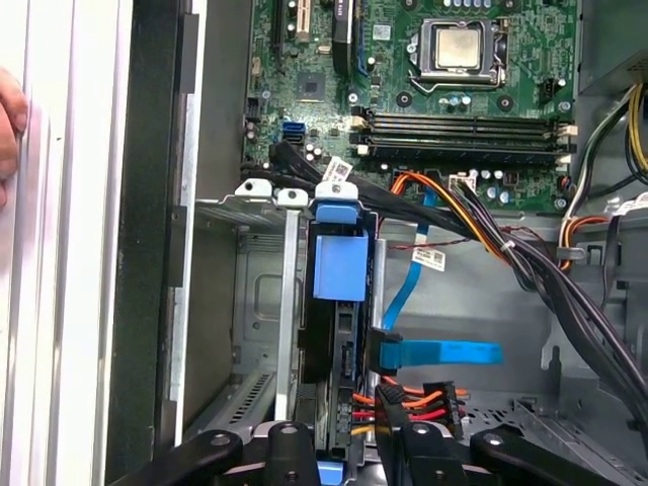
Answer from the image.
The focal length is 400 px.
1. What depth would a depth sensor at the camera report for the surface at (479, 448)? Answer in a sentence.
It's roughly 10.6 centimeters from the lens.
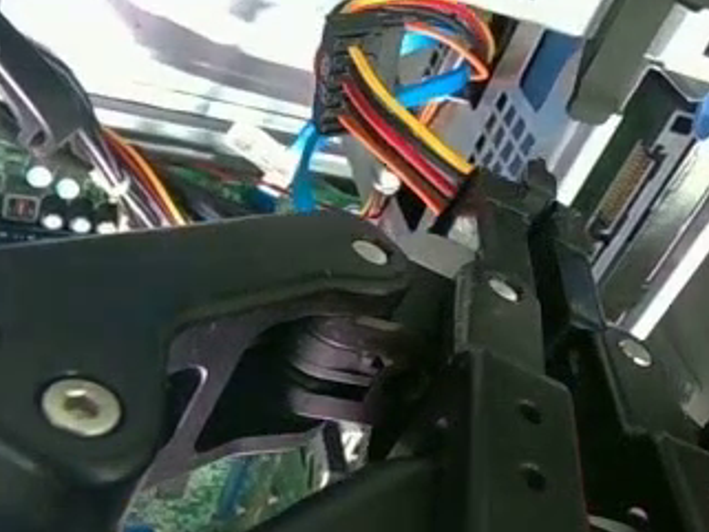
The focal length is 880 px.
2. What depth would a depth sensor at the camera report for the surface at (566, 369)? Answer in a sentence.
It's roughly 13.1 centimeters from the lens.
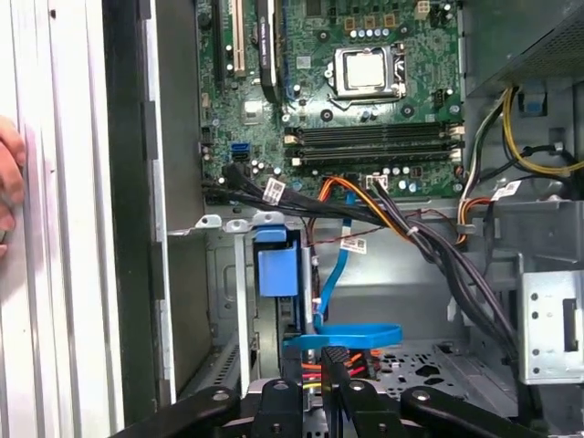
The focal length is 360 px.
3. What depth would a depth sensor at the camera report for the surface at (215, 55)? Answer in a sentence.
It's roughly 33.8 centimeters from the lens.
